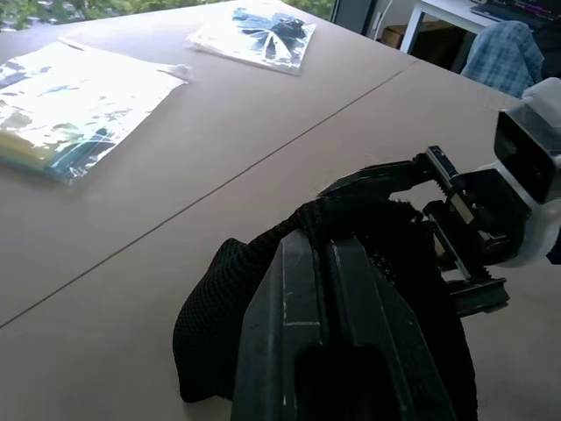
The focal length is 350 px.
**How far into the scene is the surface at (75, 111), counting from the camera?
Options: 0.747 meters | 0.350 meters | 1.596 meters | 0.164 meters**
0.350 meters

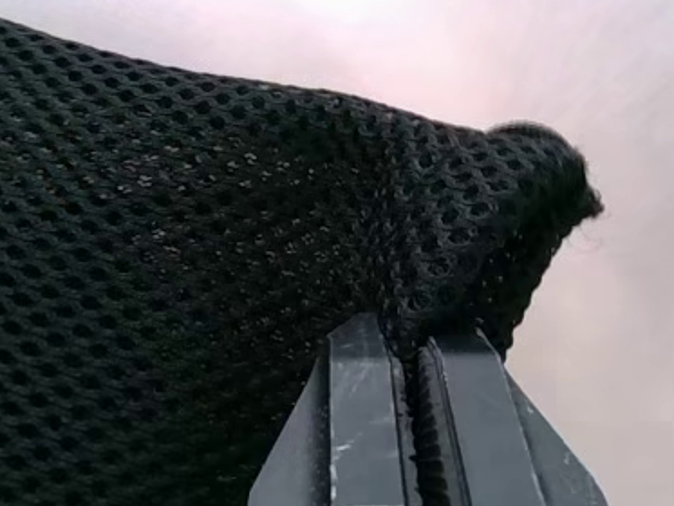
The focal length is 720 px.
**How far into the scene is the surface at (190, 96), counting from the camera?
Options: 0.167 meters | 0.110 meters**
0.110 meters

